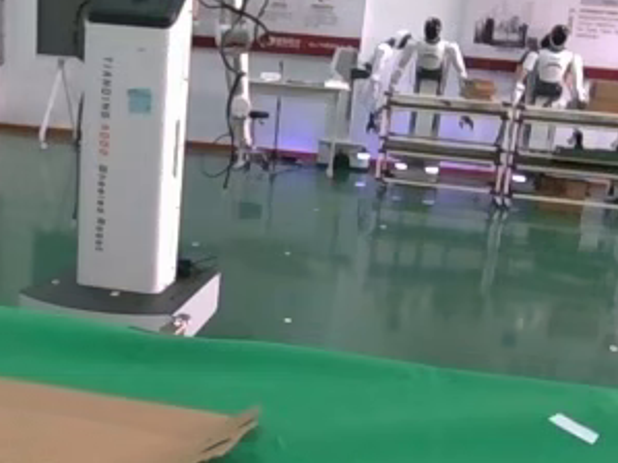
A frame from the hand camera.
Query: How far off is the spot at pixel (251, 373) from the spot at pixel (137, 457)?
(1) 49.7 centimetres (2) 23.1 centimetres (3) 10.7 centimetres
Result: 2
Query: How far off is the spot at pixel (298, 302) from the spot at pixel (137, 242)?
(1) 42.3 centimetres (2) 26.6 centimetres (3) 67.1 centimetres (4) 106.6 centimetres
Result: 4
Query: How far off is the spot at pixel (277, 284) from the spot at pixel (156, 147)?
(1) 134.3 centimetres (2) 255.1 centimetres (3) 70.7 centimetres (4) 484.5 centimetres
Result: 1
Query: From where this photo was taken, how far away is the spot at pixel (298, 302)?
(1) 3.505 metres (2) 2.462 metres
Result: 1
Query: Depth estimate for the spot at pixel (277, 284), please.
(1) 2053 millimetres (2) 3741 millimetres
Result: 2
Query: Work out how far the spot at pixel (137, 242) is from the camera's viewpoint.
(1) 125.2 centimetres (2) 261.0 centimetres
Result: 2
